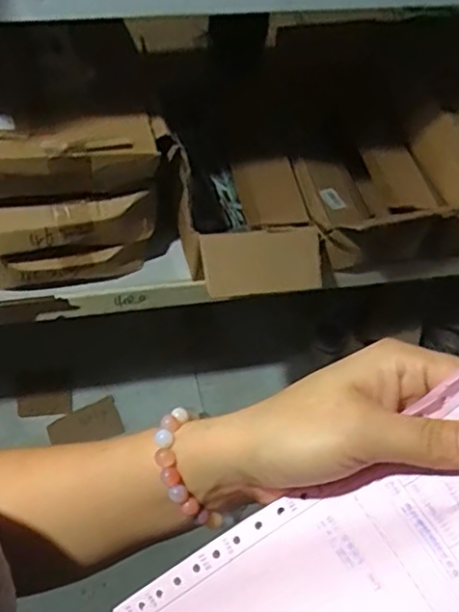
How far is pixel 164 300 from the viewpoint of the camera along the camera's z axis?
1071 mm

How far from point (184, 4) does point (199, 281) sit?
41.6 cm

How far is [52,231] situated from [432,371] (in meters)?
0.78

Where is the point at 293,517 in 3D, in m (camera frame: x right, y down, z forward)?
(0.029, 0.098, 0.257)

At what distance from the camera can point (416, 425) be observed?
0.773ft

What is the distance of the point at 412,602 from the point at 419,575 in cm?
1.2

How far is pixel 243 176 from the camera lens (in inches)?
42.89

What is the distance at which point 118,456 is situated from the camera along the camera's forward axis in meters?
0.30

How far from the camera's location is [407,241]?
105.1cm

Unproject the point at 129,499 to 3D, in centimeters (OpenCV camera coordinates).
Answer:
(-5.3, 10.5, 30.1)

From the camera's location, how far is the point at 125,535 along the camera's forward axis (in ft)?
1.01

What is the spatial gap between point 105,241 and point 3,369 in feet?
2.38

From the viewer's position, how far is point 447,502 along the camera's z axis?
234mm

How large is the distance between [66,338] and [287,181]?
755 millimetres

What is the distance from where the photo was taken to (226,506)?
29.3cm

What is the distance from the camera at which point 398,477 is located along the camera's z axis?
24.5cm

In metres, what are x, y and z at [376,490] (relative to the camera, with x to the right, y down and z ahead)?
(0.064, 0.081, 0.247)
